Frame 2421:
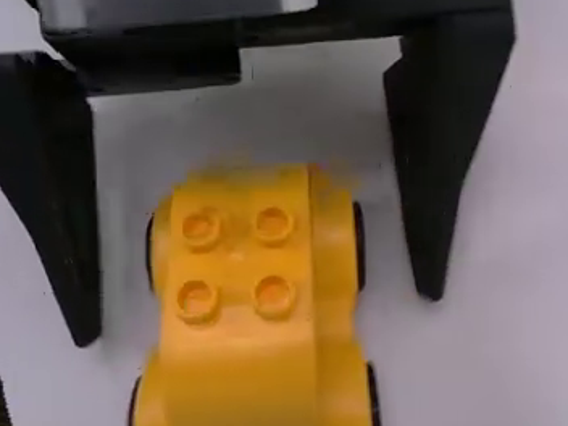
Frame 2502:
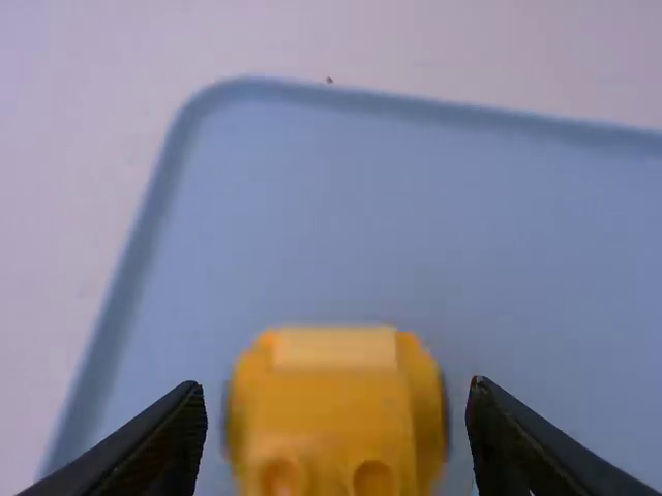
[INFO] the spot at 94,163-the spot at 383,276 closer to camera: spot at 383,276
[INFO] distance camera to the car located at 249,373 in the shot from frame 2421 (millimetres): 133
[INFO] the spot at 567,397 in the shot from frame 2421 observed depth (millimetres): 176
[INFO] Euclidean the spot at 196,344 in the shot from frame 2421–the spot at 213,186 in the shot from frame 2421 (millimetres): 41
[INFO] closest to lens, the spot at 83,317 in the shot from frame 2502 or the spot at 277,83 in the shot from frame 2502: spot at 83,317 in the shot from frame 2502
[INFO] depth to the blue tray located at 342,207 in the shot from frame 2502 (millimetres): 174
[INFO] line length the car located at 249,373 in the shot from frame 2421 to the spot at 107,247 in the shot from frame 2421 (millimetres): 91
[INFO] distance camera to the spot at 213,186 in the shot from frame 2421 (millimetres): 158
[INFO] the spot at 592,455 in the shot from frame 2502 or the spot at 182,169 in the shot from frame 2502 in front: spot at 592,455 in the shot from frame 2502
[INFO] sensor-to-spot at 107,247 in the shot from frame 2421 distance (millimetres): 207
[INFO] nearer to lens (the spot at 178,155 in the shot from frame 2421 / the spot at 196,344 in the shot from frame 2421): spot at 196,344 in the shot from frame 2421
